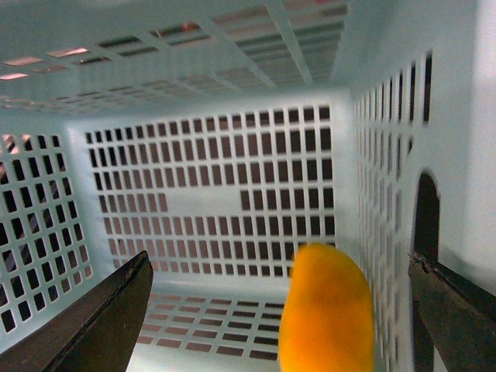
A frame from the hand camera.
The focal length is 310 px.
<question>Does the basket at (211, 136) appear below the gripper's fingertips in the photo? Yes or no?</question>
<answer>No</answer>
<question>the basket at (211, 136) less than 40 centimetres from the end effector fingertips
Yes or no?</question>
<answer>Yes</answer>
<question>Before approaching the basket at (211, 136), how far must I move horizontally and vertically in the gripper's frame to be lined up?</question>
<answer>Left 4.6 centimetres, down 3.8 centimetres</answer>
